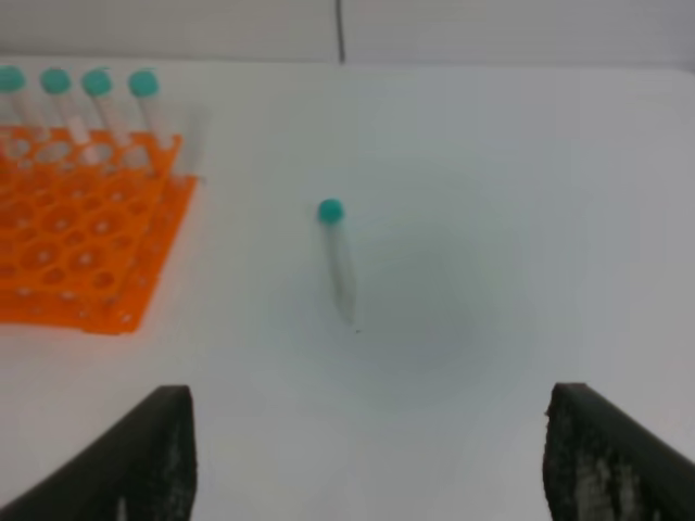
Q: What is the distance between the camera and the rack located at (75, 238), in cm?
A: 49.0 cm
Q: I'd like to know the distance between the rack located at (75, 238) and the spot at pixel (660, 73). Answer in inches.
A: 22.3 in
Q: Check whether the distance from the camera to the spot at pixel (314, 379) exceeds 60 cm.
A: nope
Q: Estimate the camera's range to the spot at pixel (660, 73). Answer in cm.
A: 66.6 cm
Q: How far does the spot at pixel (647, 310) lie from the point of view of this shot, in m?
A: 0.475 m
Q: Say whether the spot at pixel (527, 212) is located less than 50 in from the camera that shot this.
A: yep
